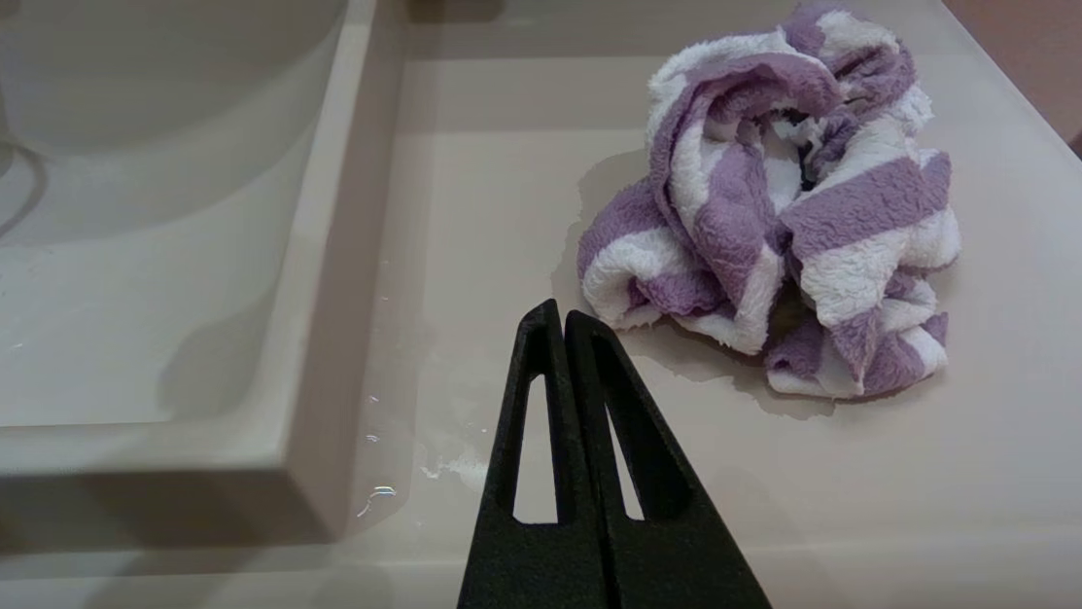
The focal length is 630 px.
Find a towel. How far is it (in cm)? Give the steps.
Position in the image: (772, 214)
Endpoints: (646, 137), (957, 257)
Size in the image = √((957 − 646)² + (257 − 137)²) = 333 px
True size ≈ 13.6 cm
Depth = focal length × true size ÷ size in the image = 630 × 13.6 ÷ 333 = 25.7 cm
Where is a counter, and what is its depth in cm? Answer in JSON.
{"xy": [967, 467], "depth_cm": 22.3}
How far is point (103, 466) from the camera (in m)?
0.172
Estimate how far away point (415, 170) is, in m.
0.326
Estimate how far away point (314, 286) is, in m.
0.220
